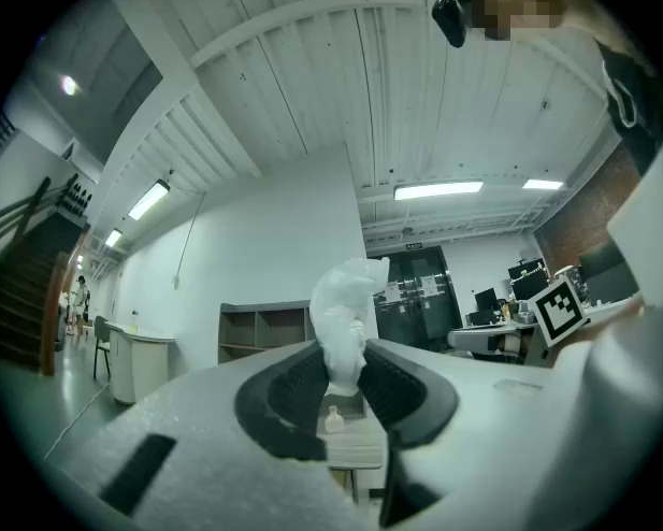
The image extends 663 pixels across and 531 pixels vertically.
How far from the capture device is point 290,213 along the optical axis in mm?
1238

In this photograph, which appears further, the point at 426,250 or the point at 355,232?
the point at 426,250

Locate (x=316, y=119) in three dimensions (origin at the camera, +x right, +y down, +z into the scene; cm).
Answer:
(-14.6, -133.7, 118.4)

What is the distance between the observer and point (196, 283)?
4.052 feet

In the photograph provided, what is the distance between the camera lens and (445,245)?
3.260 metres

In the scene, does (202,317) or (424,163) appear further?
(424,163)

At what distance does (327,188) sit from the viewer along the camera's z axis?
4.103 feet

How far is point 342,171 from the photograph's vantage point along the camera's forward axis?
1291 millimetres

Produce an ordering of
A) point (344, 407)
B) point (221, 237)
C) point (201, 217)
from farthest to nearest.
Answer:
point (201, 217), point (221, 237), point (344, 407)

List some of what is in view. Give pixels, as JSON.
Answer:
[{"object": "small clear bottle", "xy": [333, 419]}]

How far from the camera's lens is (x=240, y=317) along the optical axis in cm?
100.9

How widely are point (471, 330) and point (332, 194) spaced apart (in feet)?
4.069

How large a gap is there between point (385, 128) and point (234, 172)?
1.711 m

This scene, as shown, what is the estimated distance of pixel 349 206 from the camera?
113.2 cm

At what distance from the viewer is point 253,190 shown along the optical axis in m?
1.479

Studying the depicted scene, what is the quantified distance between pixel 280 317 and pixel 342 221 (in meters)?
0.748

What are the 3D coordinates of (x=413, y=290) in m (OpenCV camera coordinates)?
(1.729, 0.541, 3.195)

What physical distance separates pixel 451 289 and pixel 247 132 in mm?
4199
